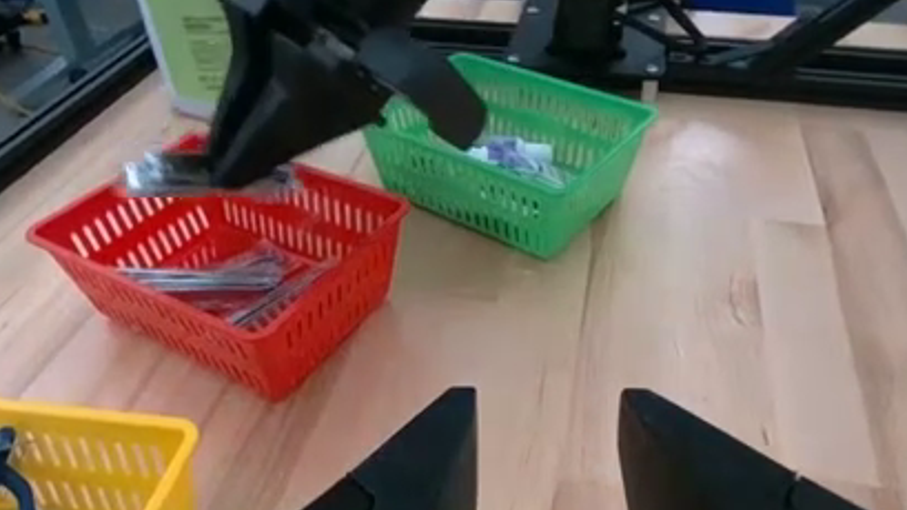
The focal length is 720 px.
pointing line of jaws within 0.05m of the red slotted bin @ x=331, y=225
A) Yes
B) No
B

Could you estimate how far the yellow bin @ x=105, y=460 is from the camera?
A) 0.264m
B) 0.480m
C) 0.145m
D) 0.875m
A

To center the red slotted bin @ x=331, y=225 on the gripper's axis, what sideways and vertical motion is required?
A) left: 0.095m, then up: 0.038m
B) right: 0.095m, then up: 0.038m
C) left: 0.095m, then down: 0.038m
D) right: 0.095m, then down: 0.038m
C

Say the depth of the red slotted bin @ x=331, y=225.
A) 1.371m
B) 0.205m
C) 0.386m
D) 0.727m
C

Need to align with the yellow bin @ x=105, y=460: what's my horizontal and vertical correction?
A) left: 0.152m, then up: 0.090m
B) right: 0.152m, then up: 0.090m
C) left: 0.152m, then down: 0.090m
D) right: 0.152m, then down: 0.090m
C

